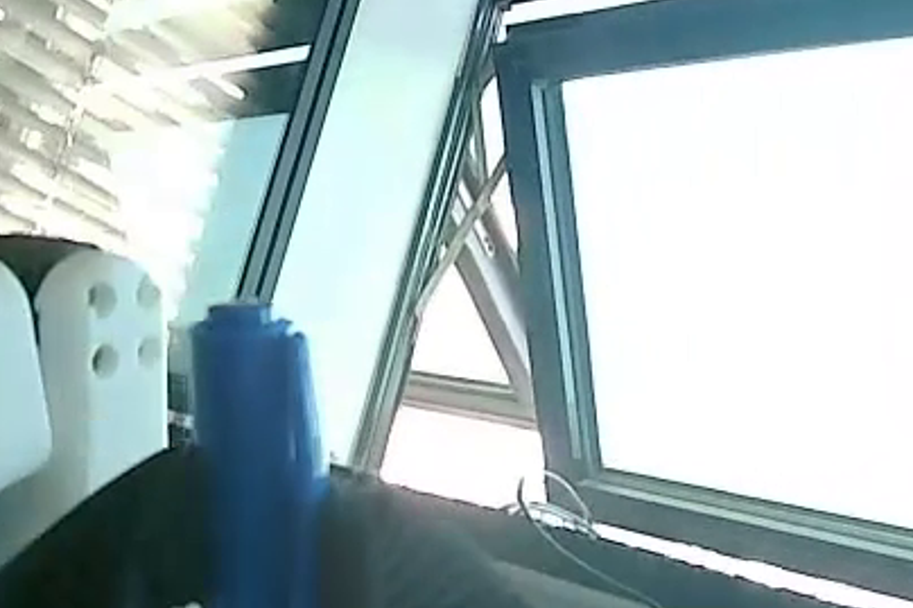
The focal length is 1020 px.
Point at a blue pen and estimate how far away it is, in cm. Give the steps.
Pixel: (254, 491)
Edge pixels: (208, 567), (318, 562)
Size in the image = √((318 − 208)² + (567 − 562)²) = 110 px
True size ≈ 1.3 cm
Depth = focal length × true size / size in the image = 1020 × 1.3 / 110 = 12.1 cm
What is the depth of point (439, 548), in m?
0.11
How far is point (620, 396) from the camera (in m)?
0.94
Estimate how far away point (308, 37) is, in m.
0.83
